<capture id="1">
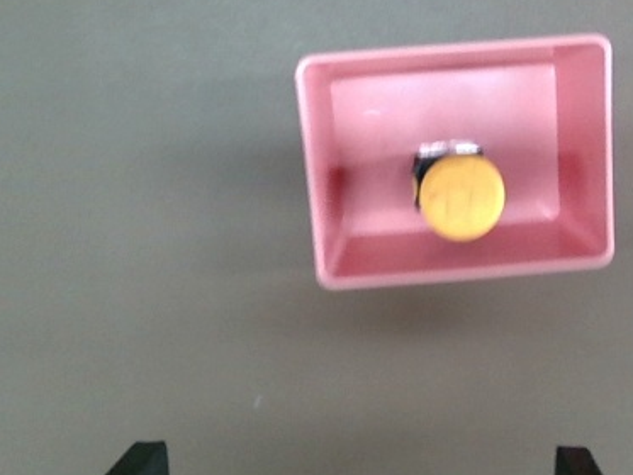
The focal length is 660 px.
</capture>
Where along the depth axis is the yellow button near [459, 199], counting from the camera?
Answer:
29.2 cm
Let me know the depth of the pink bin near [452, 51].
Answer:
29.6 cm
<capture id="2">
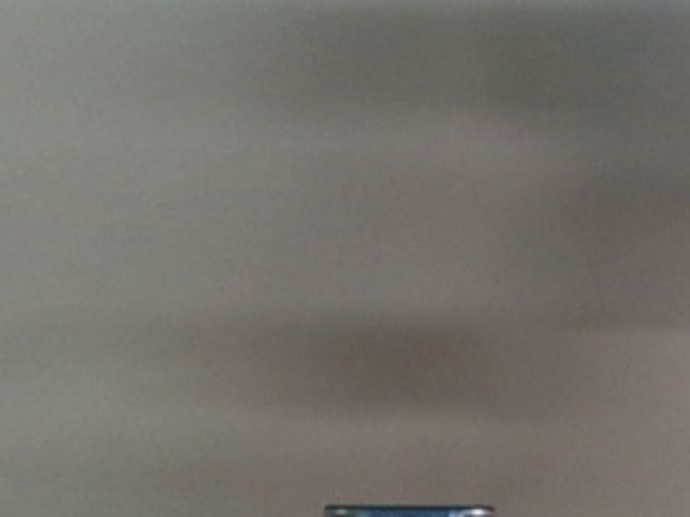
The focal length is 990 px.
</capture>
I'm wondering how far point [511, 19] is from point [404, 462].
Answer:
15.2 cm
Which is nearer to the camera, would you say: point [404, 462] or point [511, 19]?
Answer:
point [511, 19]
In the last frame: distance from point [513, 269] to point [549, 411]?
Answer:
5.3 cm
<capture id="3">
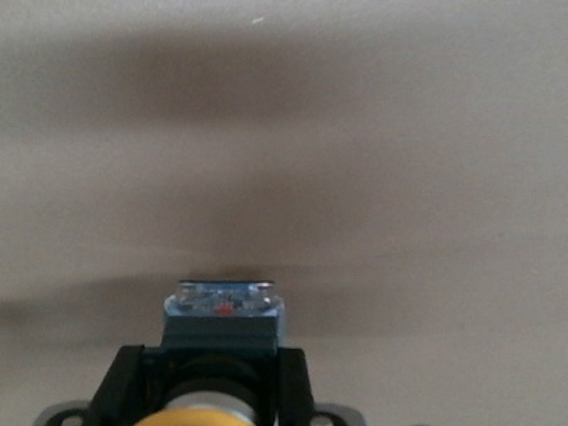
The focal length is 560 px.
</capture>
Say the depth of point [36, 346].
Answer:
20.4 cm
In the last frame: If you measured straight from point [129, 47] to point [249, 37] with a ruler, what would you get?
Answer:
3.8 cm
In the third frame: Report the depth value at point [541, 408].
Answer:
22.9 cm
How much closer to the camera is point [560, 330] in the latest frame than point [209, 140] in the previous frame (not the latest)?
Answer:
9.4 cm
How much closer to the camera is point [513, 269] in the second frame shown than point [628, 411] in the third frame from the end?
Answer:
7.9 cm
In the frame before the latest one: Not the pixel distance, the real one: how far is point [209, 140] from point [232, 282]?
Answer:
4.6 cm
